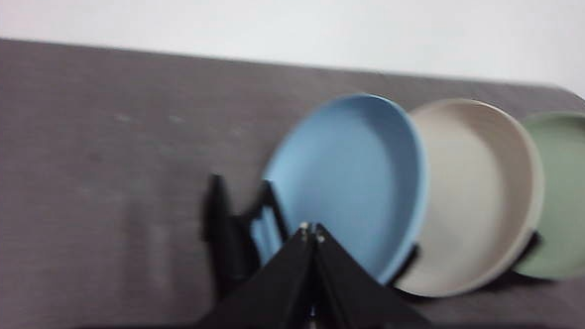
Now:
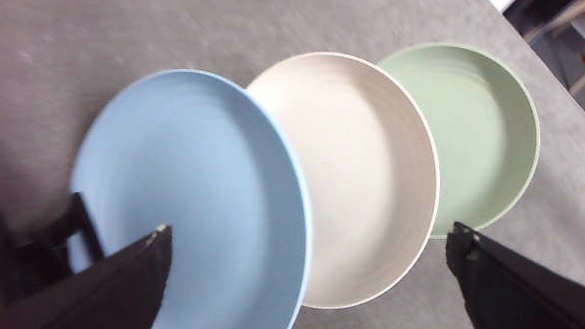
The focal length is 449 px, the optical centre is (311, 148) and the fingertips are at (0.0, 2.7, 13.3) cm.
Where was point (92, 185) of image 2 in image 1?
[280, 177]
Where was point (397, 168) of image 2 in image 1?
[511, 189]
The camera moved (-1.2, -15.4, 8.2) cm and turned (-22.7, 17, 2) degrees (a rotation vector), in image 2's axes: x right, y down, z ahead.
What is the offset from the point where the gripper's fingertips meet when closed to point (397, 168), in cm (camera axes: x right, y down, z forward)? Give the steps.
Same point in image 1: (511, 189)
Lens distortion: small
With the camera's turn undone = (511, 189) rotated by (22.7, -17, -2) degrees = (368, 5)
Shift in y = 5 - 168 = -163 px
Pixels from centre = 5 - 148 = -143 px
Depth = (focal length * move down - pixels from centre * move ahead) / shift = (449 * (-15.4) - (-143) * 8.2) / (-163) = (-6914.6 - (-1172.6)) / (-163) = -5742 / (-163) = 35.2 cm
Right of the camera = (x - centre x) * depth / focal length = (397 - 311) * 35.2 / 449 = 6.7 cm
Down from the camera = (y - centre y) * depth / focal length = (168 - 148) * 35.2 / 449 = 1.6 cm
Offset = (right, down, depth) - fingertips = (6.7, 1.6, 35.2) - (0.0, 2.7, 13.3) = (6.7, -1.1, 21.9) cm
Between the fingers? no
